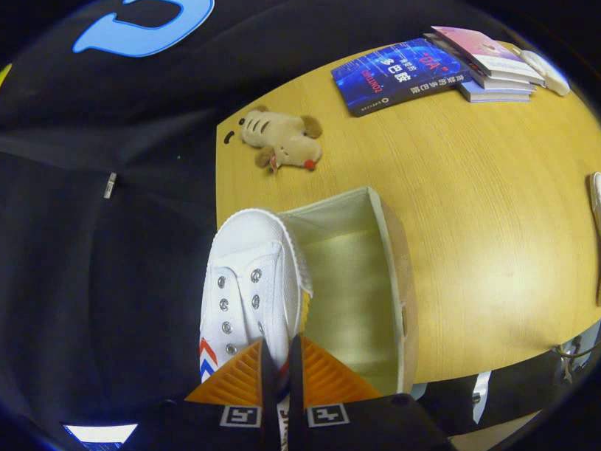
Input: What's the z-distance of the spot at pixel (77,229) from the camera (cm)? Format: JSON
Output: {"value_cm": 56.9}
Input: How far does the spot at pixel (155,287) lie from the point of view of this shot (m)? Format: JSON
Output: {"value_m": 0.720}
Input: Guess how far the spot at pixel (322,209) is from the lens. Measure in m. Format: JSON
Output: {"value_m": 0.249}
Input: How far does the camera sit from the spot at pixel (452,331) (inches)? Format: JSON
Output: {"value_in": 10.8}
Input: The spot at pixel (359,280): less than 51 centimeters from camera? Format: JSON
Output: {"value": true}
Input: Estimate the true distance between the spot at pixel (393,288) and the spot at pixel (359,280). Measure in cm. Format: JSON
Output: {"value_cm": 18.7}
